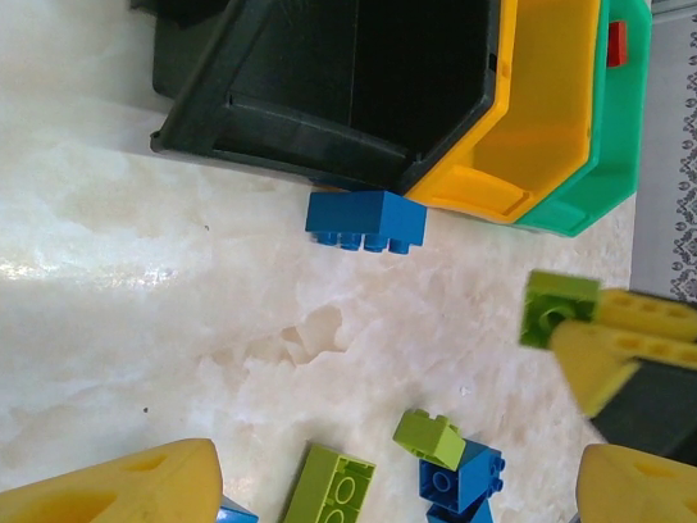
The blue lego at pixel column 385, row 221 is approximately 2.5 centimeters in width.
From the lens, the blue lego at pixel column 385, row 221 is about 21.6 centimeters away.
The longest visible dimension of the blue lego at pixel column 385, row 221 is 5.6 centimeters.
